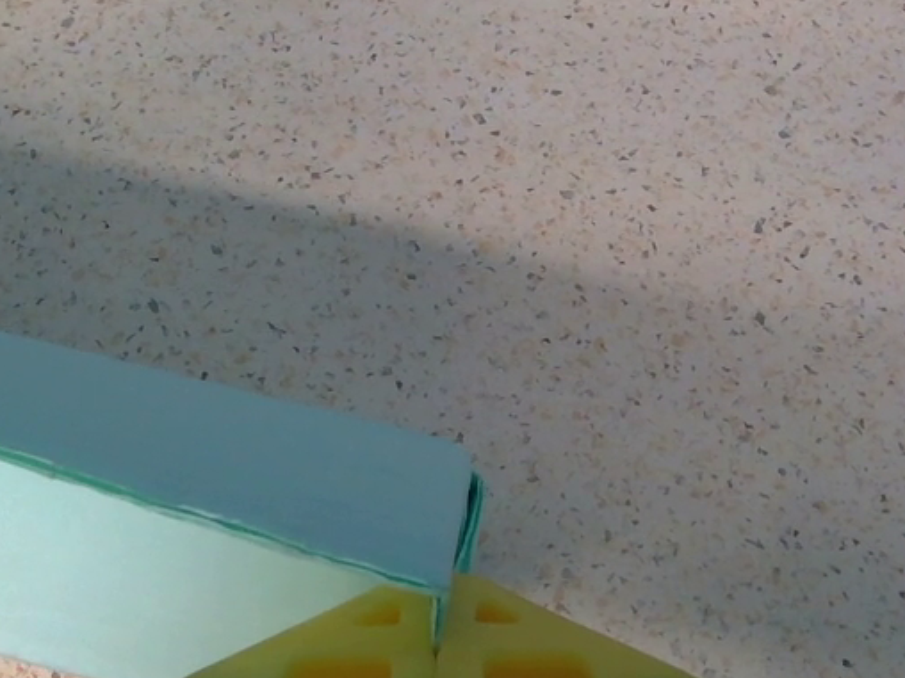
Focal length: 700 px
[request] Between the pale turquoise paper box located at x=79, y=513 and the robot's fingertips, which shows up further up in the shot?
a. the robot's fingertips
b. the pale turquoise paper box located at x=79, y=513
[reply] b
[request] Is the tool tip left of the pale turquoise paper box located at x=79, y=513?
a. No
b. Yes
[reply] a
